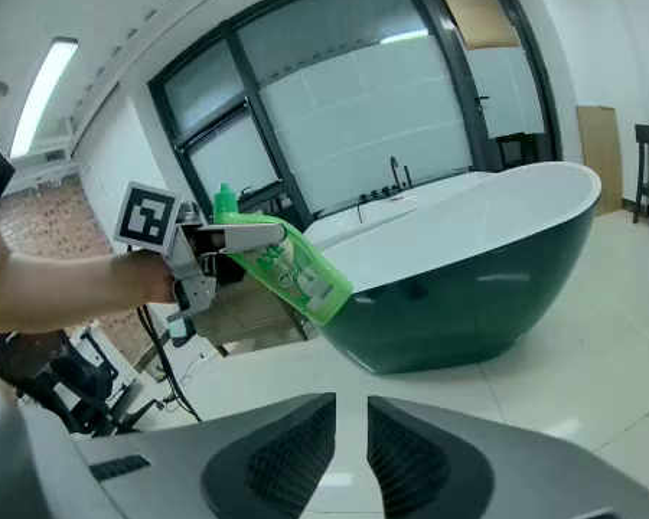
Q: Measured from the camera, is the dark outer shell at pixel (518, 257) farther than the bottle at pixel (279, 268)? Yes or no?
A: Yes.
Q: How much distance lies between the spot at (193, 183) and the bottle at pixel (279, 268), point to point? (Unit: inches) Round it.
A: 86 inches.
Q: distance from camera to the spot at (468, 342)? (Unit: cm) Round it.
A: 61 centimeters.
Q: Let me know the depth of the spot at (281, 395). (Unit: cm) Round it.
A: 98 centimeters.
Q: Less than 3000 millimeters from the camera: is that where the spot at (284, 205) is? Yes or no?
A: Yes.
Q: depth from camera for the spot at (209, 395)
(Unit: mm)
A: 1179 millimeters.
